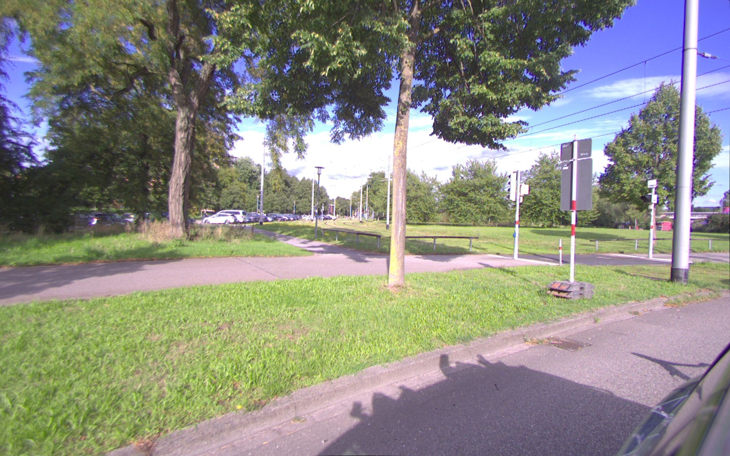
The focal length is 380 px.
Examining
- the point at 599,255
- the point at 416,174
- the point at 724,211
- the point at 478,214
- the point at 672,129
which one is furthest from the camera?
the point at 724,211

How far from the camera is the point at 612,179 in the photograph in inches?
984

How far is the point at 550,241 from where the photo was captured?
2445cm

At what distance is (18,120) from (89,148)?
9.45 feet

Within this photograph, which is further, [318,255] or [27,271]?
[318,255]

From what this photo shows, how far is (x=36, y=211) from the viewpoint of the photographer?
16814 mm

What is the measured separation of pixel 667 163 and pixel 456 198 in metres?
31.9

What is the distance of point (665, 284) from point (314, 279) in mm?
7822

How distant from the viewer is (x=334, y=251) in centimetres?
1420

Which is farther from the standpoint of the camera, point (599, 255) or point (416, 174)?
point (416, 174)

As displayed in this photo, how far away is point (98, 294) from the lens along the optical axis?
6.33m

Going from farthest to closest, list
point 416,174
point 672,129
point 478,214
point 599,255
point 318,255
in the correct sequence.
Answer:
point 416,174 > point 478,214 > point 672,129 > point 599,255 > point 318,255

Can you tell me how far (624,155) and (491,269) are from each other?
17229mm

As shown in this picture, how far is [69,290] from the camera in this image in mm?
6483

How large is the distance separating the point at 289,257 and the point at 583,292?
8.01 m

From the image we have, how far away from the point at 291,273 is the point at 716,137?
83.1 feet

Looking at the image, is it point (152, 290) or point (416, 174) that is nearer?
point (152, 290)

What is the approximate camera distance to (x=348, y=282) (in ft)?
25.2

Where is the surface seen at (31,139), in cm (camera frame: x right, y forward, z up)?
(-1520, 1745, 376)

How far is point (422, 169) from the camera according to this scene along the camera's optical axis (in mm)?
58708

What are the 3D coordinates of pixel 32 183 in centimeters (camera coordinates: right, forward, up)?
(-1442, 1663, 169)

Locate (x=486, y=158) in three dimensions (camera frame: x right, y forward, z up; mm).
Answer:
(18113, 54047, 8984)

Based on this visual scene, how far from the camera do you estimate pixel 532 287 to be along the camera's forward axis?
25.2 ft
